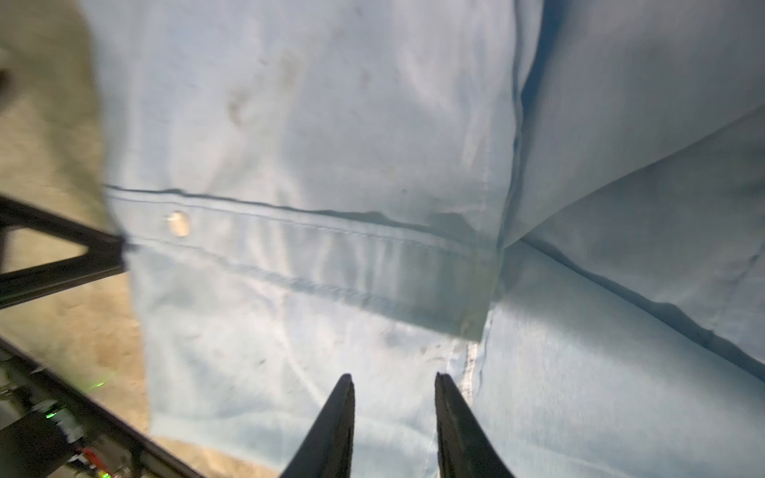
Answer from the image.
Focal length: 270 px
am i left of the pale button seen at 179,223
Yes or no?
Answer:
no
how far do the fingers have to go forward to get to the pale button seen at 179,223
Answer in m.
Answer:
0.062 metres
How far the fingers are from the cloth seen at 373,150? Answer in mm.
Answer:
81 millimetres
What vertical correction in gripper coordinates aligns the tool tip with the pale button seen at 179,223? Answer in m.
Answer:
0.032 metres up
